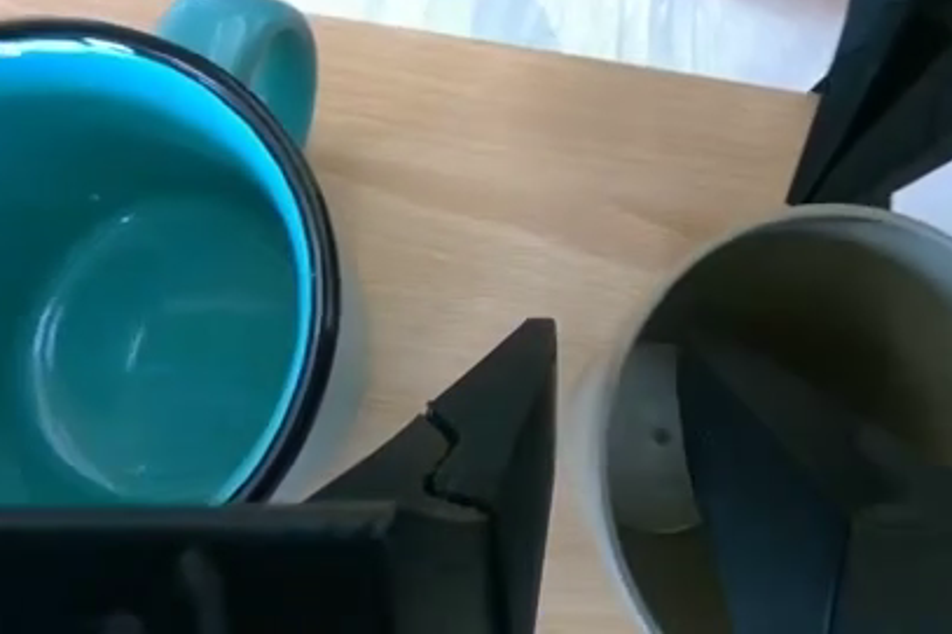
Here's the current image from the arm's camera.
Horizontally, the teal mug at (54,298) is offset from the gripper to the left.
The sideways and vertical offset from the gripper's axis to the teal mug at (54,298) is 14.5 cm left and 3.4 cm down.
